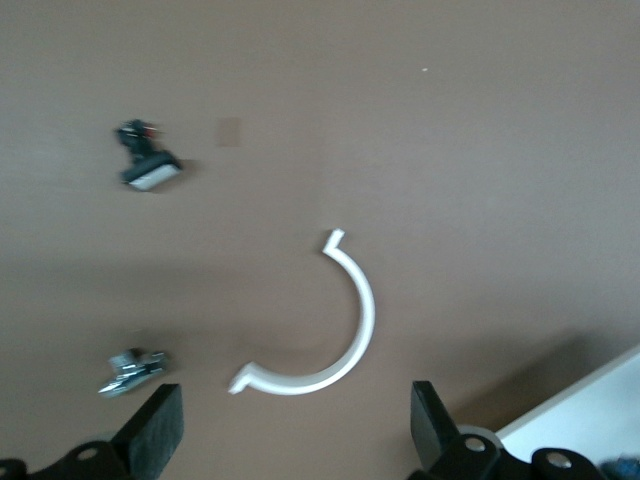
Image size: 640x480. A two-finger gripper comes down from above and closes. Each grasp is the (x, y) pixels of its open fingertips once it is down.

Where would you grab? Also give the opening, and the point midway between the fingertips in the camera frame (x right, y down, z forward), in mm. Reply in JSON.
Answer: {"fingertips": [[112, 189], [185, 134]], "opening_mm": 90, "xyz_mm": [-172, -81, 381]}

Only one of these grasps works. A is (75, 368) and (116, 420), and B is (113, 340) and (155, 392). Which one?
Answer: B

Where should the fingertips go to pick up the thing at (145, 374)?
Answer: [[117, 343], [142, 391]]

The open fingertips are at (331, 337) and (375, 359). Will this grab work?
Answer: Yes

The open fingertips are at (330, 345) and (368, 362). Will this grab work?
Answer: Yes

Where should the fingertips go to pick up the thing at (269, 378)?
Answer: [[338, 344], [364, 360]]

